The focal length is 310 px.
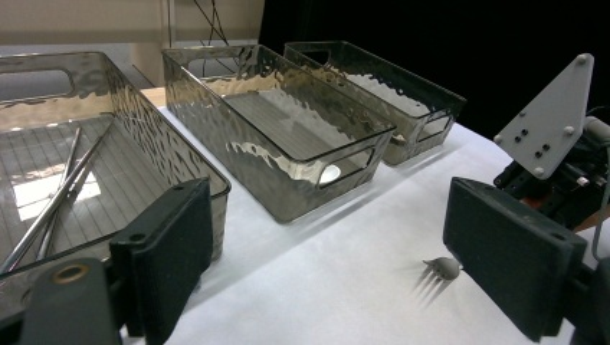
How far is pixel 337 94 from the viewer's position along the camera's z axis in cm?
39.5

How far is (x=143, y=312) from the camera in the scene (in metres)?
0.067

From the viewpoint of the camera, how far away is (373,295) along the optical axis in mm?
258

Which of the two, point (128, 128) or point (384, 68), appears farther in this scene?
point (384, 68)

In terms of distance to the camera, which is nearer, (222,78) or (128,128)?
(128,128)

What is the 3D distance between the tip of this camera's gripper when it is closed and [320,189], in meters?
0.189

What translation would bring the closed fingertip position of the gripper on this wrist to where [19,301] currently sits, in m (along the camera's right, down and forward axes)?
(-0.140, 0.051, 0.028)

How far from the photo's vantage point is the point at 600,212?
248mm

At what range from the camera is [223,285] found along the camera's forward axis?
0.778 feet

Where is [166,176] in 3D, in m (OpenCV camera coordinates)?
(-0.135, 0.003, 0.303)

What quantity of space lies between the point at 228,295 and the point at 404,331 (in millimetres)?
138

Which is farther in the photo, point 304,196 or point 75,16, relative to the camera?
point 75,16

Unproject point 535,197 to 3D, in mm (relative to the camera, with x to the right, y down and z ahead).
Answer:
(221, 24, 297)

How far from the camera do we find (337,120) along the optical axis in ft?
1.334

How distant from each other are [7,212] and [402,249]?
0.340 m

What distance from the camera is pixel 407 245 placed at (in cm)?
31.1

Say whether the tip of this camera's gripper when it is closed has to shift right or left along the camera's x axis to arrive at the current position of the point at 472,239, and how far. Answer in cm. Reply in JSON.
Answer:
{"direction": "right", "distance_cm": 3.6}

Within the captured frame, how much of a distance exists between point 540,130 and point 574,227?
0.091 metres

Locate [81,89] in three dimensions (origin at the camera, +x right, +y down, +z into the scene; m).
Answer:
(-0.251, -0.093, 0.348)

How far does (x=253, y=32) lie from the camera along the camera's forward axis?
5.639 ft

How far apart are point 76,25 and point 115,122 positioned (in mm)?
1209

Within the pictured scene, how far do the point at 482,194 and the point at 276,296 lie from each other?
0.193 metres

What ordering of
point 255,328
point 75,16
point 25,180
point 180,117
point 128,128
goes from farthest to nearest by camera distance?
point 75,16, point 180,117, point 128,128, point 25,180, point 255,328

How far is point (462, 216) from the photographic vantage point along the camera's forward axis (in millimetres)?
89

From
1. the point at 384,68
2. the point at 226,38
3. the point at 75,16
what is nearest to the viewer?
the point at 384,68

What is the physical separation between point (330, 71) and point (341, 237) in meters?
0.260

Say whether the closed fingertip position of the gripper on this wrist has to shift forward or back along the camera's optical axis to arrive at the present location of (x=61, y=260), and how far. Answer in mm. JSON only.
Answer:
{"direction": "forward", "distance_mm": 29}
